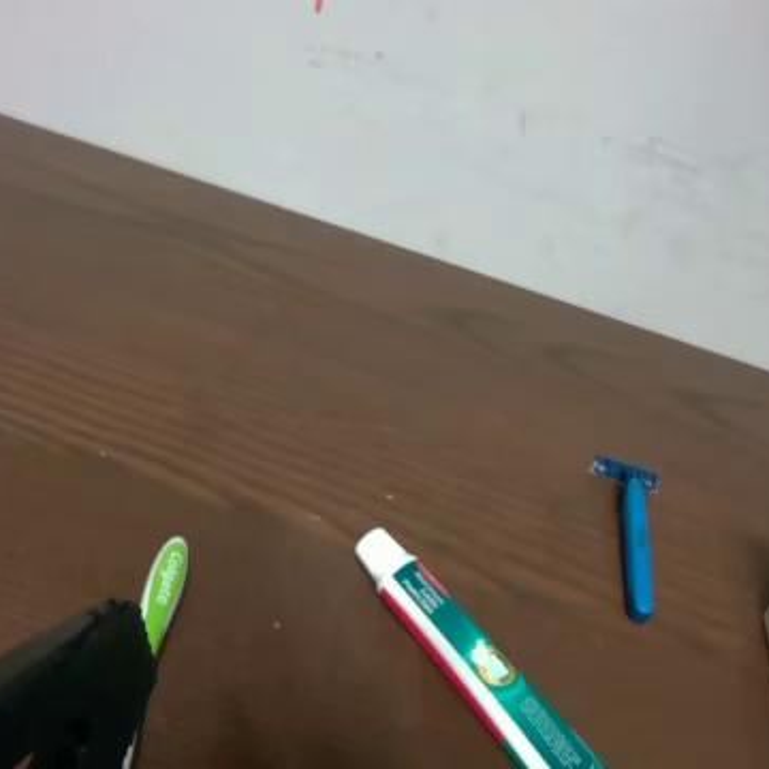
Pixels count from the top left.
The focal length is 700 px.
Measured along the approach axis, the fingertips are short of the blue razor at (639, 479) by 26.9 centimetres.
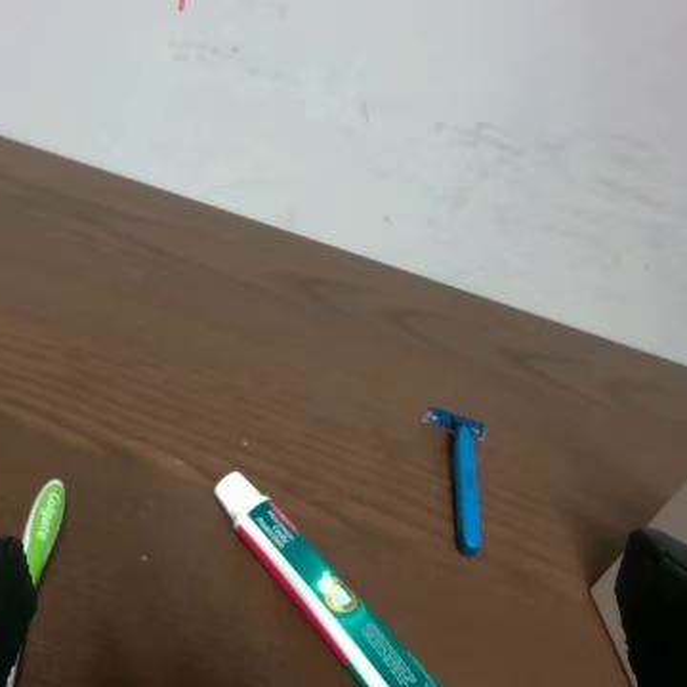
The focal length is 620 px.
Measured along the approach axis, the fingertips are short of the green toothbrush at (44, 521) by 13.1 centimetres.
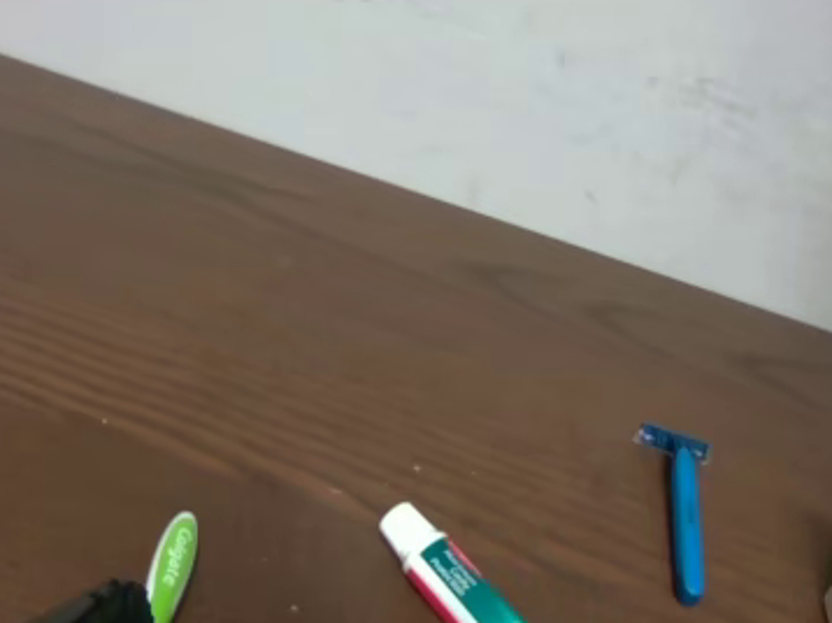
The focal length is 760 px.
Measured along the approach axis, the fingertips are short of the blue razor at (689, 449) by 26.8 centimetres.
